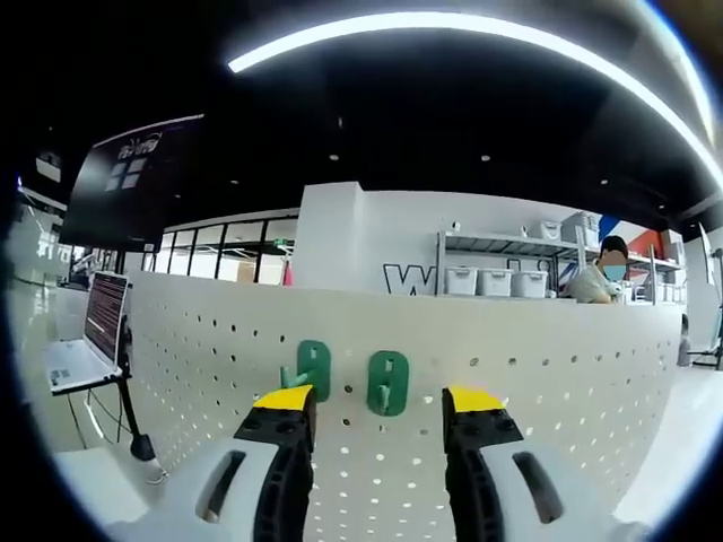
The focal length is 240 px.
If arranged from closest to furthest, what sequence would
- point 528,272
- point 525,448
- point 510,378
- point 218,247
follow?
point 525,448
point 510,378
point 528,272
point 218,247

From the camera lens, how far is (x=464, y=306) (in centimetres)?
13.4

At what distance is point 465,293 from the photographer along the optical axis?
1934 millimetres

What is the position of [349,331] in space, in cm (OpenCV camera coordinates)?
(-1.5, 3.3, 14.7)

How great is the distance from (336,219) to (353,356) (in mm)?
2669

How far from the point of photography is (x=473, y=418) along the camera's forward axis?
0.233ft

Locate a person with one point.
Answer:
(603, 278)

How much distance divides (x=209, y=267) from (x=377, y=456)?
5.051 metres

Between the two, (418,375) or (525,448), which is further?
(418,375)

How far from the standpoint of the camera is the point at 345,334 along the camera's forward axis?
14.7 centimetres

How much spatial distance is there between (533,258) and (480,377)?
9.562 ft

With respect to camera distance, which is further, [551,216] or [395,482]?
[551,216]

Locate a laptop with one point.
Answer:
(78, 361)

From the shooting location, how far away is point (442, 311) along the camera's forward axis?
0.137 m

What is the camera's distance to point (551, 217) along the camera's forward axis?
228.2cm

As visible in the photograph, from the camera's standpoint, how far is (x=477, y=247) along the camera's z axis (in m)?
2.348

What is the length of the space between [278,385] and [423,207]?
2.773 m

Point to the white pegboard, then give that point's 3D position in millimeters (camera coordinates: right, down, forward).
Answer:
(542, 395), at (112, 78, 115)

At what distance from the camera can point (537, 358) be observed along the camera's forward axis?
0.120 meters

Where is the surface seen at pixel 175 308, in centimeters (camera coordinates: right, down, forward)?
(-21.0, 3.3, 18.8)
